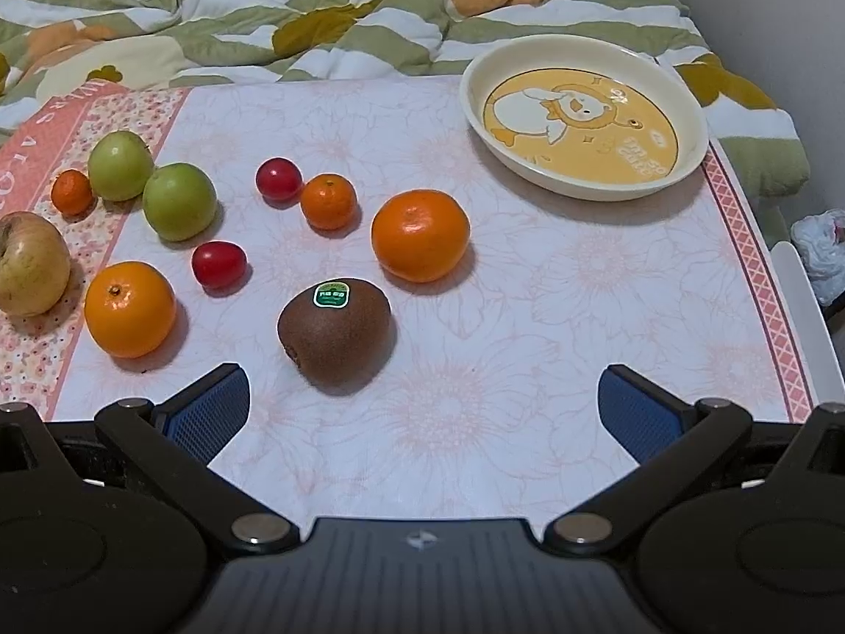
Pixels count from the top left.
Check whether the width of the stickered kiwi is under 4.6 centimetres.
=> No.
Say the depth of the yellow cartoon. Answer in cm.
=> 43.6
What's the distance between the stickered kiwi at x=334, y=335 and the yellow cartoon at x=585, y=114, in cm?
=> 28.6
